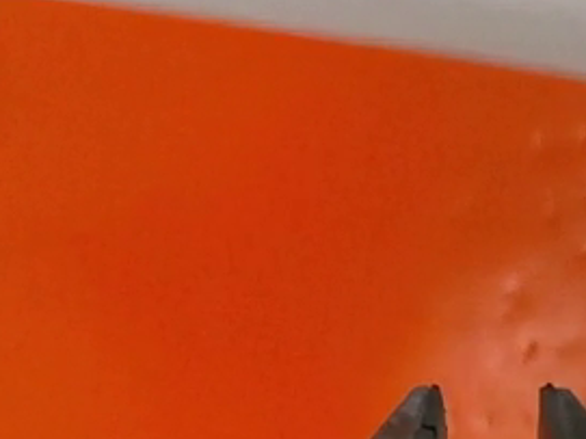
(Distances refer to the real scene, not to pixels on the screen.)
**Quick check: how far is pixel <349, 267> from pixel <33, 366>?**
around 144 mm

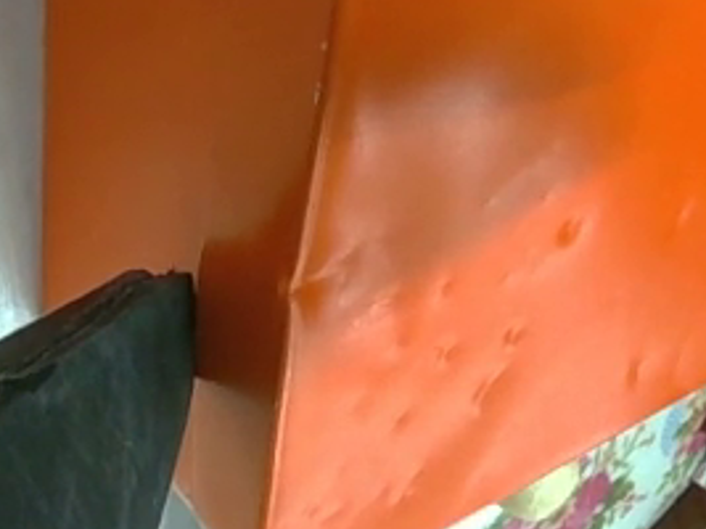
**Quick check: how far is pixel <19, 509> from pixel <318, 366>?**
around 49 mm

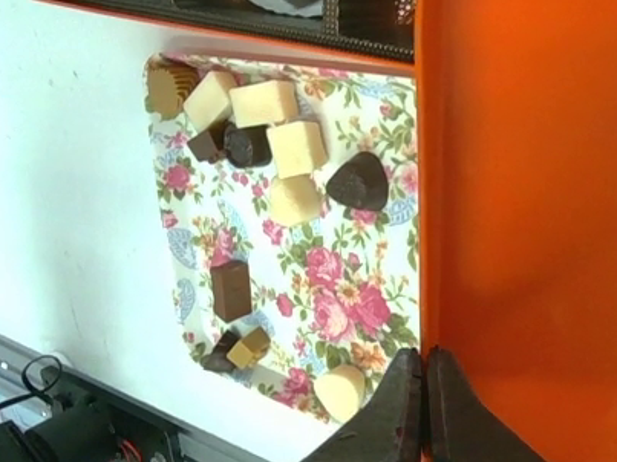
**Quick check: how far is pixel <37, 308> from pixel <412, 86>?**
around 497 mm

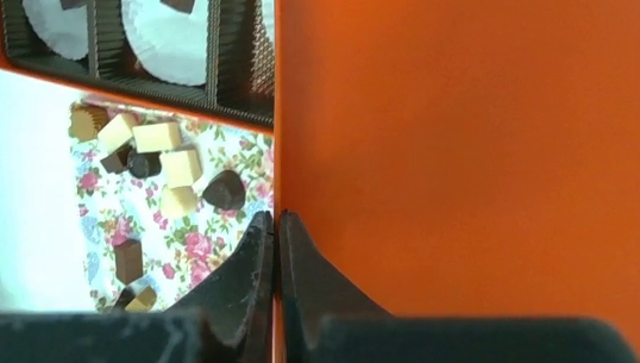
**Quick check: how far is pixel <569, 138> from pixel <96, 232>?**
around 430 mm

